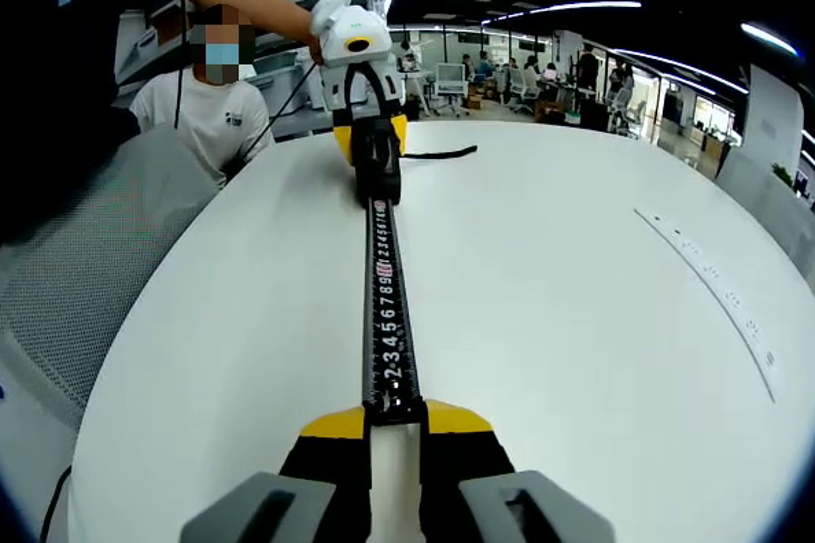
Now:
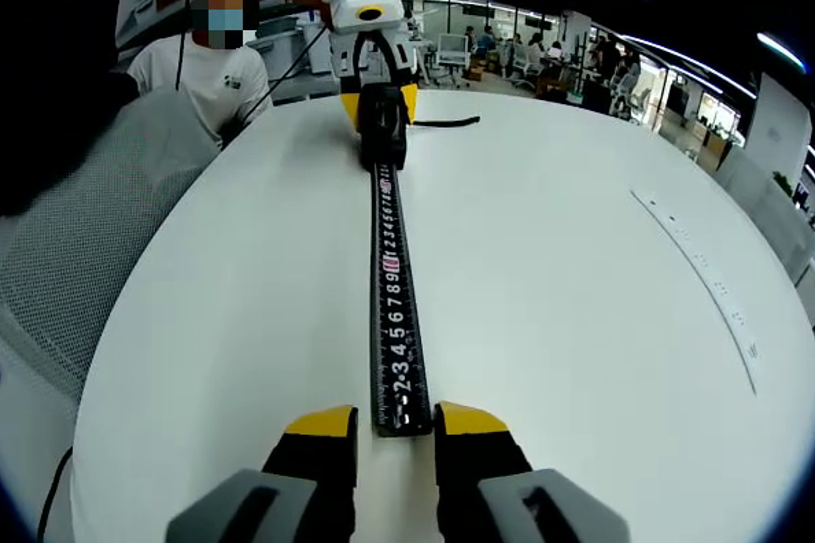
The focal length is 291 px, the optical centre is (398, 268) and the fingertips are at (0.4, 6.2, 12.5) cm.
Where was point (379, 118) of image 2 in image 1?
[370, 151]
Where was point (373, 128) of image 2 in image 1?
[366, 161]
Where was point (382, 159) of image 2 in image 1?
[376, 195]
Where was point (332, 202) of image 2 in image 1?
[329, 236]
